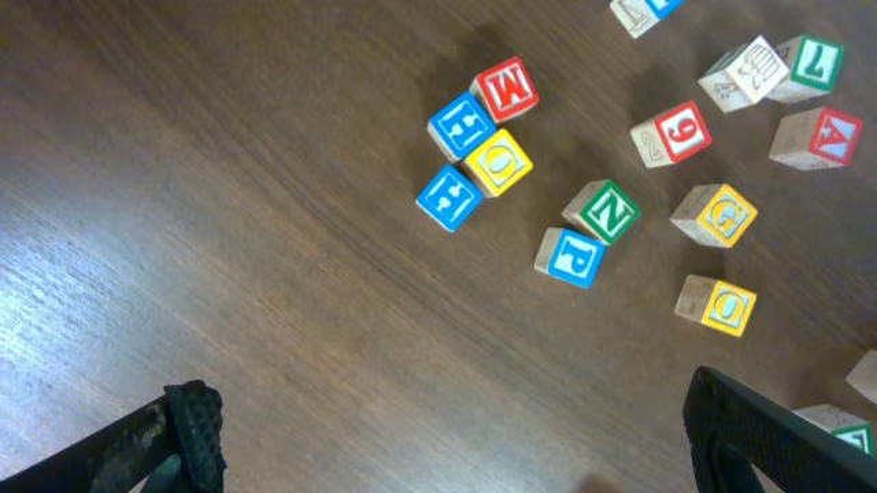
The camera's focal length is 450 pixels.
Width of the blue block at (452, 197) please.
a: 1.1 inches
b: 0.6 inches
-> a: 1.1 inches
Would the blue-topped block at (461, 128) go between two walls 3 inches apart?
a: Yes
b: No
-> a: Yes
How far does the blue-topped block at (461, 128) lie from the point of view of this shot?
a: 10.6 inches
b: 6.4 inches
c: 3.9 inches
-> a: 10.6 inches
